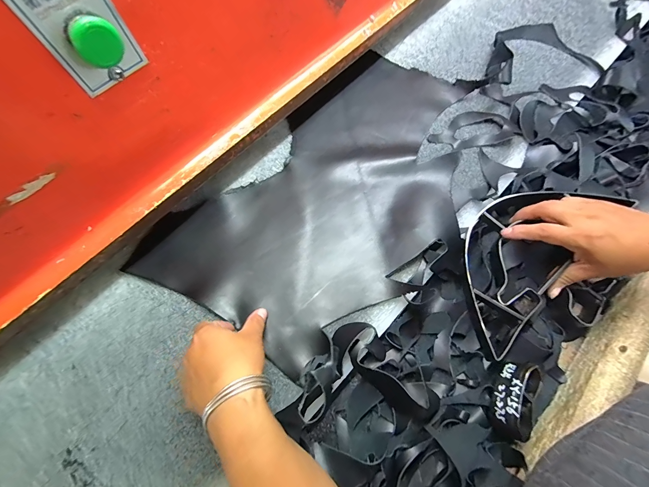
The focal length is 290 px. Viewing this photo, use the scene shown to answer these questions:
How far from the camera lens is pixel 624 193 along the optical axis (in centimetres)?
42.9

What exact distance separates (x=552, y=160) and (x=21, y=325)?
0.725 meters

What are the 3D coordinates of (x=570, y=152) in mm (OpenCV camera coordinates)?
(363, -133, 435)

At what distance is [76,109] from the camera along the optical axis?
259mm

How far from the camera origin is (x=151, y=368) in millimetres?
353

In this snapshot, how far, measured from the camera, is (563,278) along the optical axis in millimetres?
357

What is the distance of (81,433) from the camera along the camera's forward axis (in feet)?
1.077

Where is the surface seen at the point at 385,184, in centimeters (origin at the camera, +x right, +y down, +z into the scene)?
(9.2, -8.9, 44.4)

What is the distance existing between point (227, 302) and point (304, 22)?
0.377 metres

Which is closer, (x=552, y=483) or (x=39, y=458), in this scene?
(x=552, y=483)

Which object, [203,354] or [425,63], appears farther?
[425,63]

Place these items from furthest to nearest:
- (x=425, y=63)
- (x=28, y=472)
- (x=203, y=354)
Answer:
(x=425, y=63)
(x=28, y=472)
(x=203, y=354)

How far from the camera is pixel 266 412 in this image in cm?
25.4

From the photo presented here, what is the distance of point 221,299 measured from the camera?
38.0 cm

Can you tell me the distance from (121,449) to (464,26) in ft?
2.791

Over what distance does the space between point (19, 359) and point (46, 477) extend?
13.9cm

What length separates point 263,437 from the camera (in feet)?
0.781

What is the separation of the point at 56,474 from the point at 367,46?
27.08 inches

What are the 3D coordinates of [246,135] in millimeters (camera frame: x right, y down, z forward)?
(-107, -149, 405)

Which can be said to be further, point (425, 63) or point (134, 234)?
point (425, 63)

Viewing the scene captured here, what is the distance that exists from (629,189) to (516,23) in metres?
0.388

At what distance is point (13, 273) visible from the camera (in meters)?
0.303

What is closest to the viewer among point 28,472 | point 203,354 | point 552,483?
point 552,483
